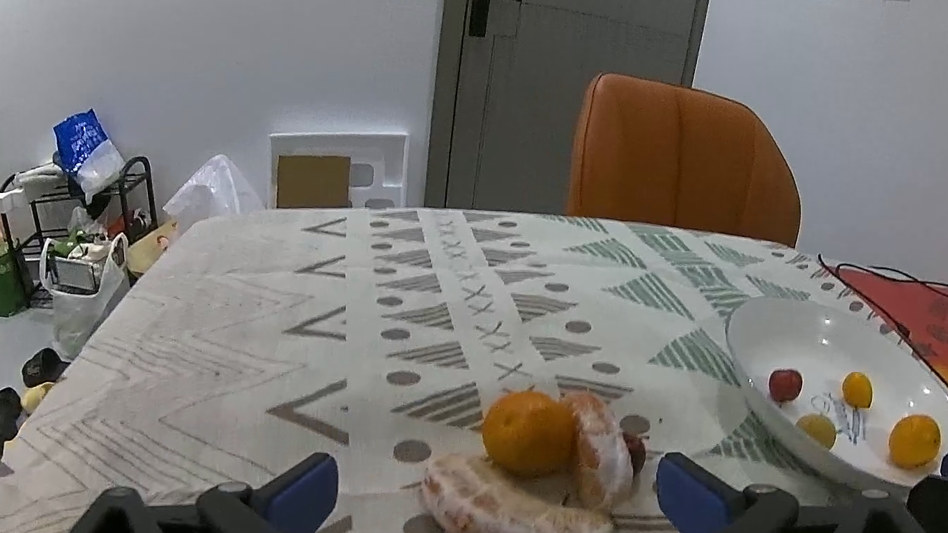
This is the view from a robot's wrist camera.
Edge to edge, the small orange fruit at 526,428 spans 0.04 metres.
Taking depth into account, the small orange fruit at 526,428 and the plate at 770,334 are 0.23 metres apart.
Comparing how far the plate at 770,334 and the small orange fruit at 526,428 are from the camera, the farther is the plate.
